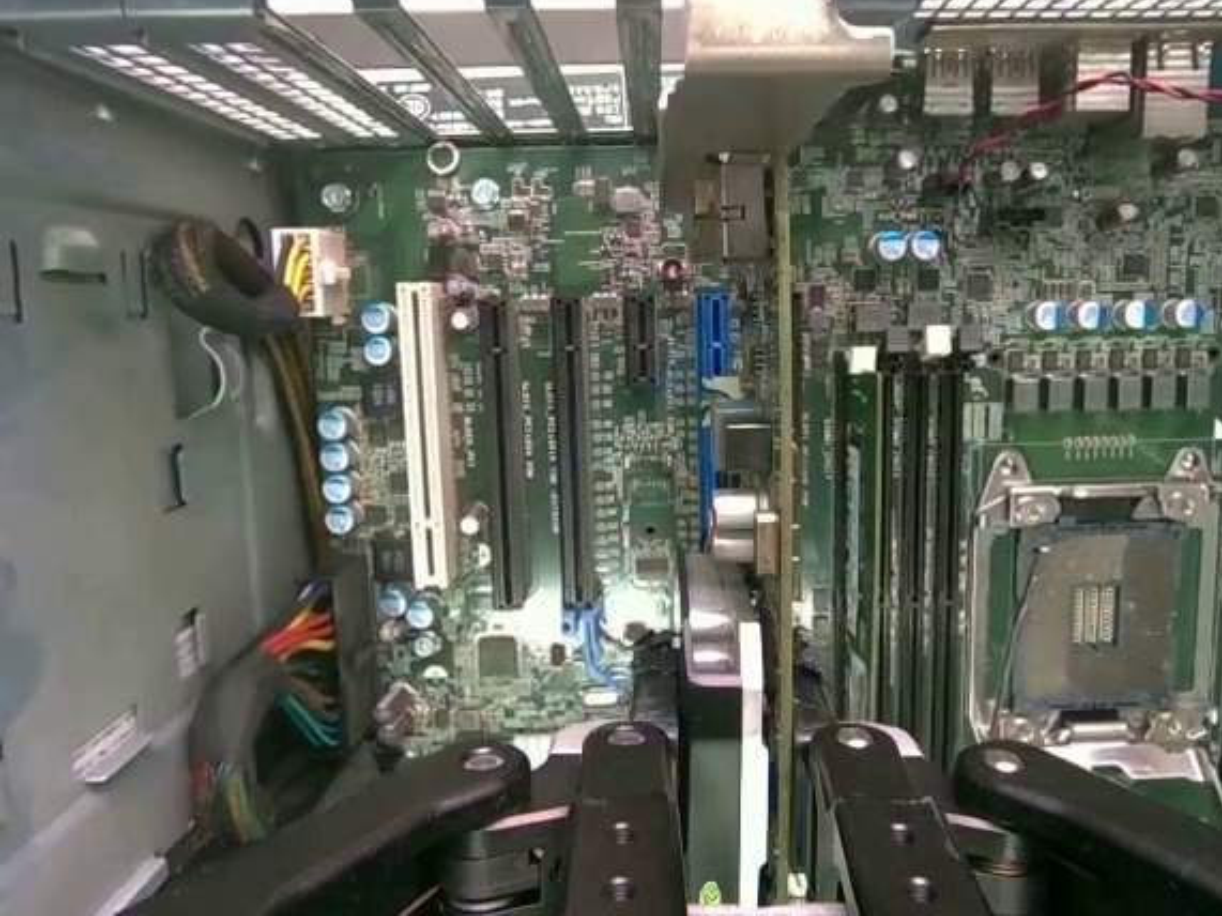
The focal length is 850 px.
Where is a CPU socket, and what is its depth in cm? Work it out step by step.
Location: (1092, 572)
Edges: (968, 607), (1216, 614)
Size in the image = √((1216 − 968)² + (614 − 607)²) = 248 px
Actual size ≈ 7.8 cm
Distance from the camera = focal length × actual size ÷ size in the image = 850 × 7.8 ÷ 248 = 26.7 cm
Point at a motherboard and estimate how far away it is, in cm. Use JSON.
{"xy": [1066, 337], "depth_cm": 24.6}
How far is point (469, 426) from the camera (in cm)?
24.5
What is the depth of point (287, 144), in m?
0.227
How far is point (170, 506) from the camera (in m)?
0.185
